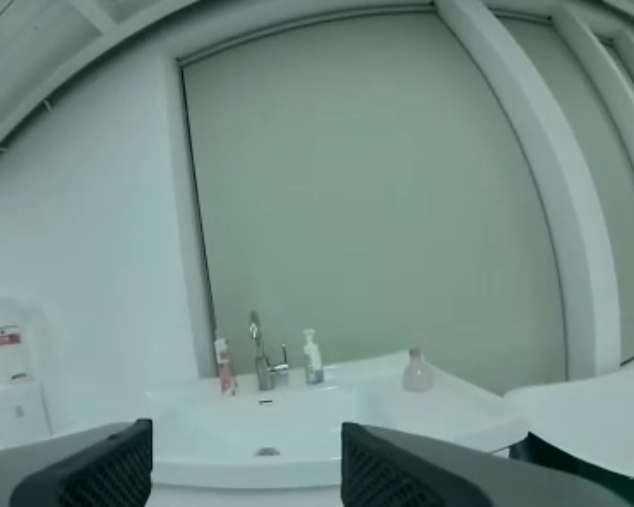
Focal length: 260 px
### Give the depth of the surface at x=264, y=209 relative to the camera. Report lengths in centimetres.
Its depth is about 108.4 cm.

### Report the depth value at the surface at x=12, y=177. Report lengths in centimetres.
Depth: 104.5 cm.

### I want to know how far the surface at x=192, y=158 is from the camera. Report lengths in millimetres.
Around 1150 mm.

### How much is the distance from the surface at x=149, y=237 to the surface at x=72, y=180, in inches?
Just about 27.7 in.

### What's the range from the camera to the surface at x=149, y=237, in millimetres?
It's 898 mm away.

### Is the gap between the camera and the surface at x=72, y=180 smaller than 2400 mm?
yes

